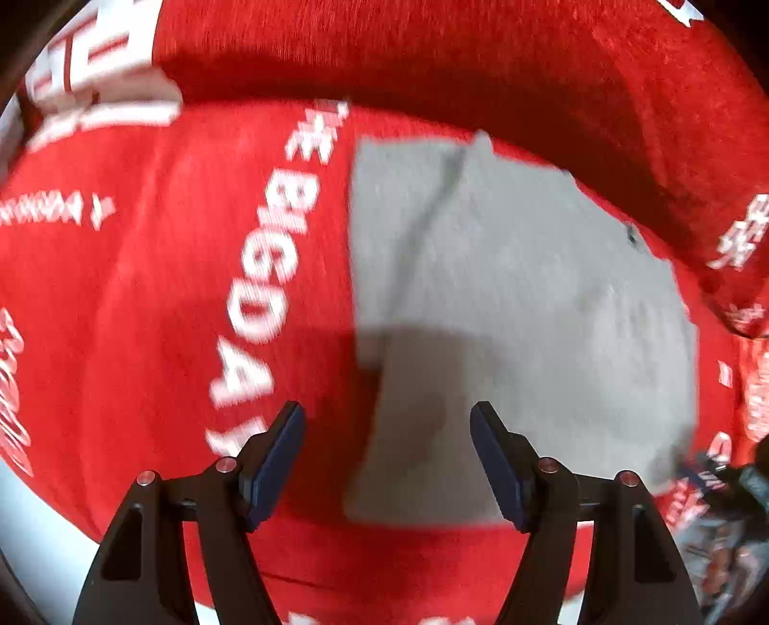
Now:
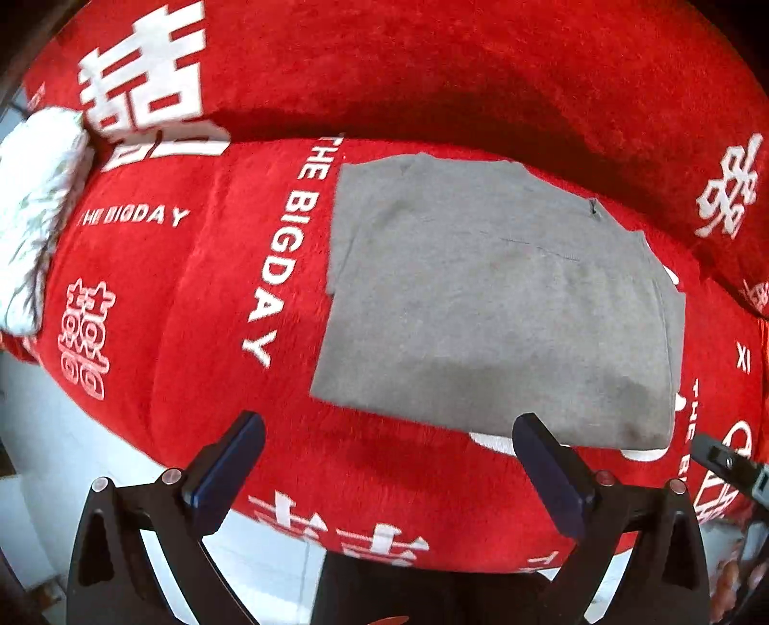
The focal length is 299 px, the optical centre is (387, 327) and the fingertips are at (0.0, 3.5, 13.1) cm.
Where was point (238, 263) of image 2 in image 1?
[190, 290]
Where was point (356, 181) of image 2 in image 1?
[383, 171]
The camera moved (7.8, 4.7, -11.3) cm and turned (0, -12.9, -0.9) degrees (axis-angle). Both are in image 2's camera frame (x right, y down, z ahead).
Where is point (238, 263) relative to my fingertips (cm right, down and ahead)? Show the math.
Same point in image 1: (190, 290)
Lens distortion: noticeable, but triangulation still works here
With the camera's turn undone = (190, 290) rotated by (0, 12.9, 0.9) degrees = (276, 292)
Parallax in x = 276 - 238 = 38 px
Pixels from centre = 276 - 387 = -111 px
Depth = (focal length · move right - pixels from centre · move ahead) / parallax = (299 · 7.8 - (-111) · (-11.3)) / 38 = (2332.2 - 1254.3) / 38 = 1077.9 / 38 = 28.4 cm
Right of the camera ≈ -15.8 cm
Down from the camera ≈ -6.8 cm
Offset = (right, down, depth) - fingertips = (-15.8, -6.8, 28.4) - (0.0, 3.5, 13.1) = (-15.8, -10.3, 15.3) cm
Would closing now pinch that exact spot? no
